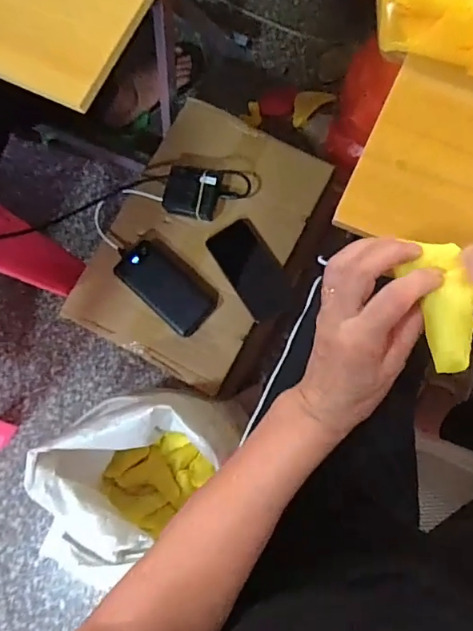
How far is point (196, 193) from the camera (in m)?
0.759
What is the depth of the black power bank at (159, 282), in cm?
75.0
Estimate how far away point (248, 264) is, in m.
0.767
